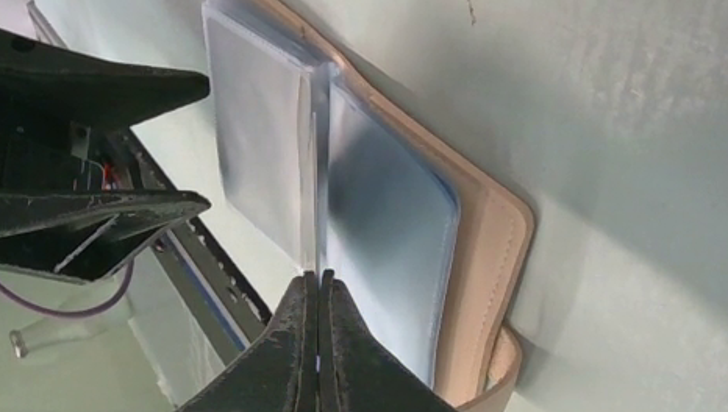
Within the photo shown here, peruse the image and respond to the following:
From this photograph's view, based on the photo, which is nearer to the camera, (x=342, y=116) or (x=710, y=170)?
(x=710, y=170)

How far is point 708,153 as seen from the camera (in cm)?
11.2

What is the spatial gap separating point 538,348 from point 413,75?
0.248 feet

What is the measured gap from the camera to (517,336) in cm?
17.6

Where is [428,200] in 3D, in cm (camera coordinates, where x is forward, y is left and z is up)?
(16.9, -1.6, 0.1)

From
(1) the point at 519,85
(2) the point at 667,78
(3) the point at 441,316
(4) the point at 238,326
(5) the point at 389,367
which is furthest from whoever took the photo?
(4) the point at 238,326

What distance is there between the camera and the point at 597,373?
154 mm

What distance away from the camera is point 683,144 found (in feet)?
0.379

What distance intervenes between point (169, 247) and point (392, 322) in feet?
1.208

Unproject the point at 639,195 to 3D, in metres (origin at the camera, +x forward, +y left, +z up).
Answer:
(0.127, -0.051, 0.002)

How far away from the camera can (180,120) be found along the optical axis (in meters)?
0.386

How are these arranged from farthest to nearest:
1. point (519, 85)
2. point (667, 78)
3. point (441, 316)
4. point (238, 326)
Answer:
point (238, 326) > point (441, 316) > point (519, 85) > point (667, 78)

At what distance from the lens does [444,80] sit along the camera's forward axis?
0.537 feet

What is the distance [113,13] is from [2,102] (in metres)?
0.165

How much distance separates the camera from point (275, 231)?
0.843 feet

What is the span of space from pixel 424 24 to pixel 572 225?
59 millimetres

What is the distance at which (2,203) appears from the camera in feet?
0.831

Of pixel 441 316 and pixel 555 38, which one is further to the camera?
pixel 441 316

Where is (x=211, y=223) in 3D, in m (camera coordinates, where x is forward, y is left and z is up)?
(0.408, 0.093, -0.011)

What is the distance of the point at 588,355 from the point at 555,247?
26mm

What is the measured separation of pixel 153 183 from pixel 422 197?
1.260 ft

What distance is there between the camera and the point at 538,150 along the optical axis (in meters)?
0.145

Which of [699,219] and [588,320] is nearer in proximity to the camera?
[699,219]
